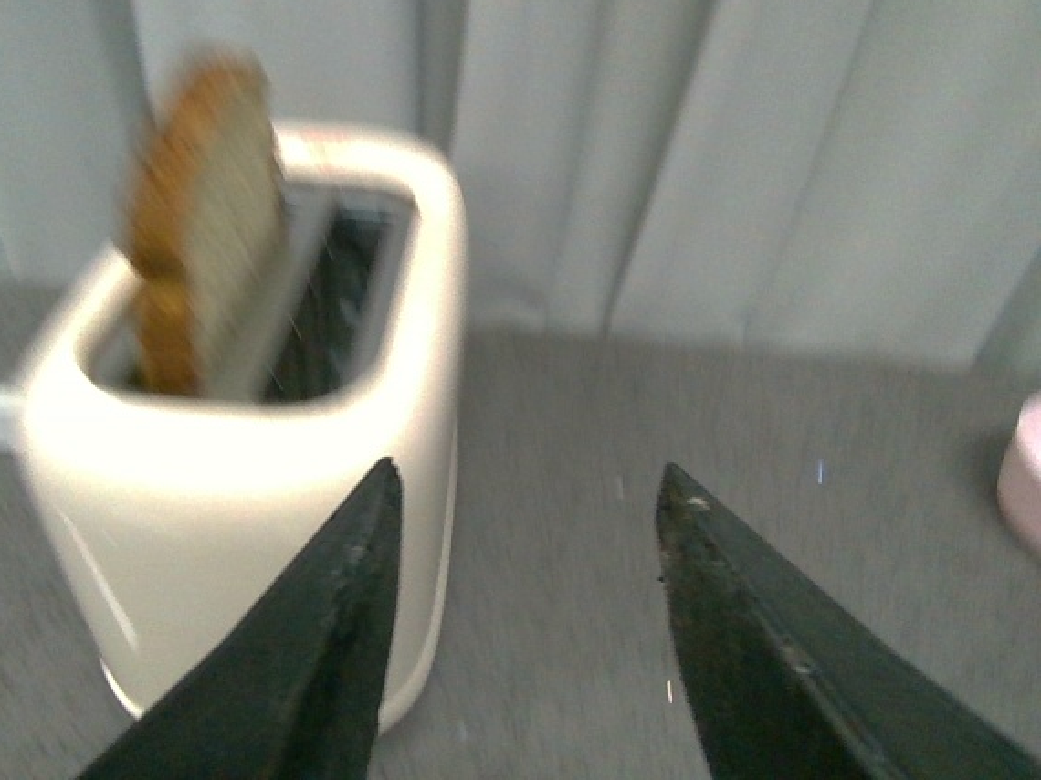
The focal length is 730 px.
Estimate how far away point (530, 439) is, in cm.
44.4
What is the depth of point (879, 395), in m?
0.502
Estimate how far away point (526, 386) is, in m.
0.482
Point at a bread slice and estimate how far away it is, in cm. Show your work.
Location: (207, 223)
Edges: (206, 57), (206, 380)
Size in pixels = 380 − 57 = 323 px
True size ≈ 9.7 cm
Depth = focal length × true size / size in pixels = 730 × 9.7 / 323 = 21.9 cm
